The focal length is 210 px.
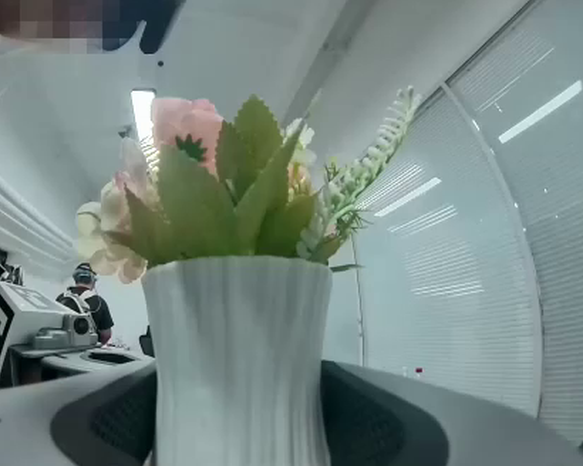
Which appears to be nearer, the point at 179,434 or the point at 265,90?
the point at 179,434

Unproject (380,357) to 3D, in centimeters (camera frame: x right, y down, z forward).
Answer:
(66.1, 84.4, 136.9)

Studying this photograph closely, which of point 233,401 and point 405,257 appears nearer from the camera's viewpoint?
point 233,401

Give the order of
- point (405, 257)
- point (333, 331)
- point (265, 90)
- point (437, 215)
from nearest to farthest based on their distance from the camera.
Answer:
point (437, 215), point (405, 257), point (333, 331), point (265, 90)

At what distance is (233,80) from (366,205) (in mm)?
1847

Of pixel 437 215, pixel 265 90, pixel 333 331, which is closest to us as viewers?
pixel 437 215

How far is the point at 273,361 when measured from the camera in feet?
0.191

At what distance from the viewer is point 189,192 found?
6.3 cm

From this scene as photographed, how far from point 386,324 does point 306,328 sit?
1.600m

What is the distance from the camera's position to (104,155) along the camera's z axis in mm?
2340

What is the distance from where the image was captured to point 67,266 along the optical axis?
7.552ft

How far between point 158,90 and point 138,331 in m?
3.258

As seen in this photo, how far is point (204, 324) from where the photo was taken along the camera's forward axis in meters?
0.055

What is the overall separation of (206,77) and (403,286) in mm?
2569

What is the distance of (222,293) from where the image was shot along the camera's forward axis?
57 mm

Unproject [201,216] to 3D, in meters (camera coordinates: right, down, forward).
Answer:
(-0.028, -0.006, 0.064)

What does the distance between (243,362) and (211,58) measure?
254.1cm

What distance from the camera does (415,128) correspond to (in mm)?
1345

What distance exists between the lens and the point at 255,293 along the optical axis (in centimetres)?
5.9

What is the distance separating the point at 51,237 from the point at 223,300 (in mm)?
3574

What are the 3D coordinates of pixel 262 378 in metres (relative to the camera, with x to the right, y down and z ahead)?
(-0.007, 0.044, 0.056)

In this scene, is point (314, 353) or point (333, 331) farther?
point (333, 331)

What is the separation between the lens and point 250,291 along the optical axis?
59mm
